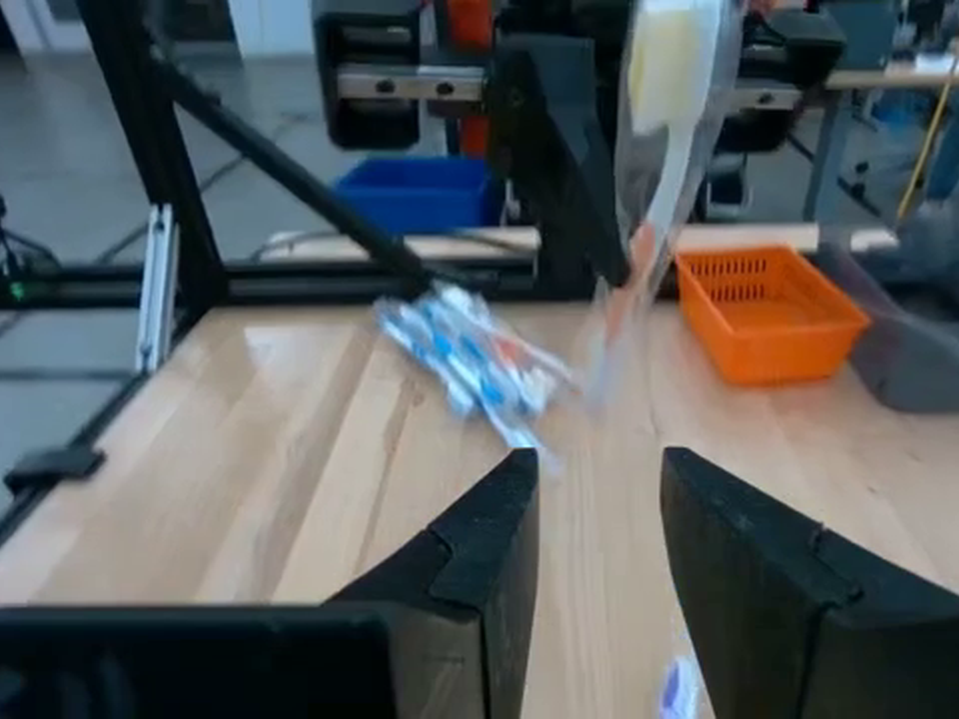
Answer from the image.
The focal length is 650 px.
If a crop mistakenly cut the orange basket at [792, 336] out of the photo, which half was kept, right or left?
left
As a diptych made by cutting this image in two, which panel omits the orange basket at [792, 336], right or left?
left
